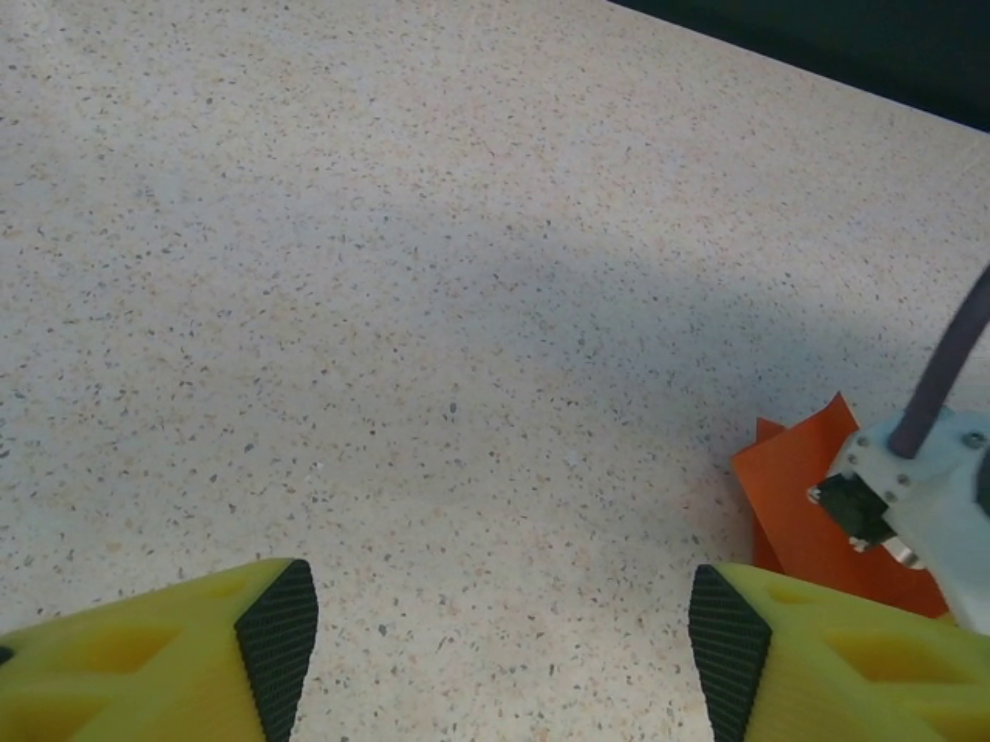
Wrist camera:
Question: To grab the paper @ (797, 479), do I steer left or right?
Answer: right

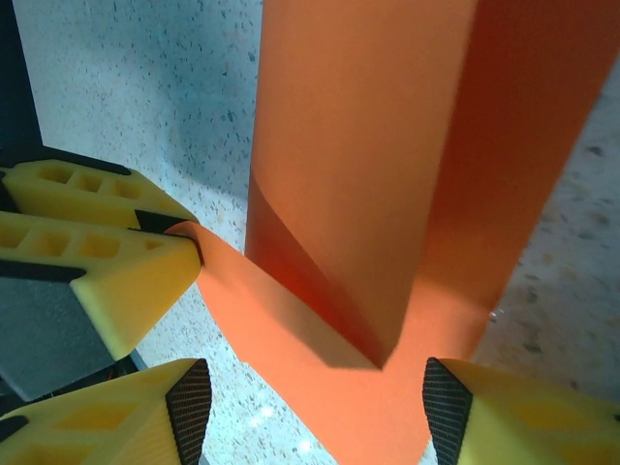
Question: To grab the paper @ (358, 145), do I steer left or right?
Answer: right

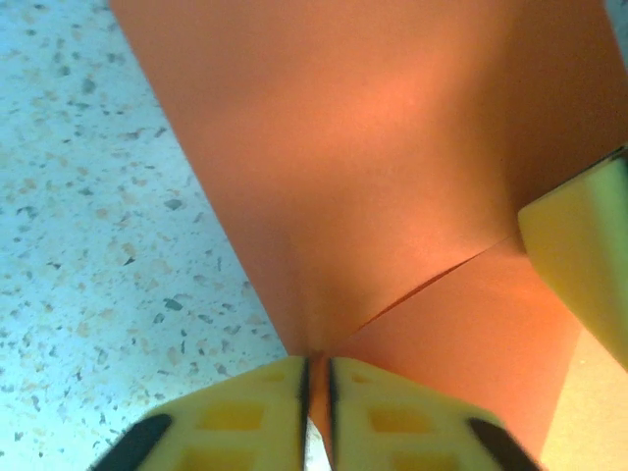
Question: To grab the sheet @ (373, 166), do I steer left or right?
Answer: right

